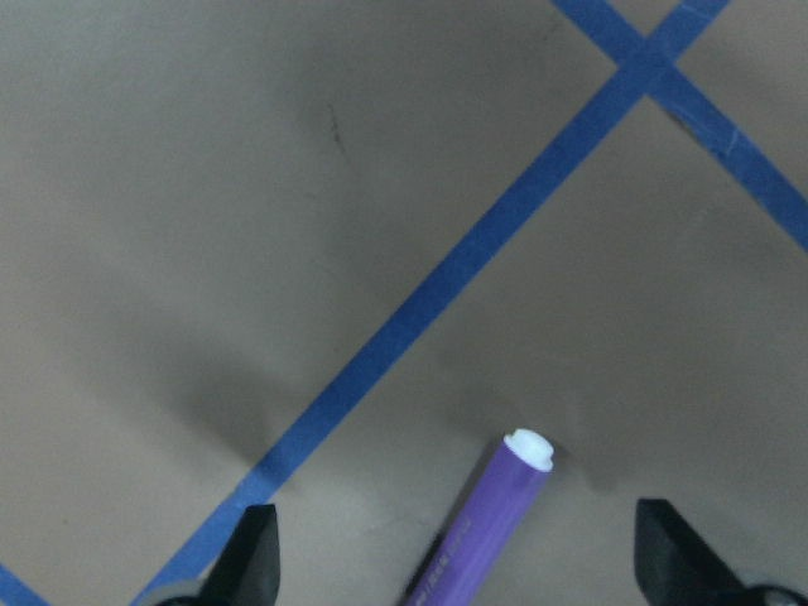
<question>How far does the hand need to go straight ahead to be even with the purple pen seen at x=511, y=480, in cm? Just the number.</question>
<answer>0.5</answer>
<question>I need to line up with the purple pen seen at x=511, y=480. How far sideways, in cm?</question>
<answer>right: 1.7</answer>
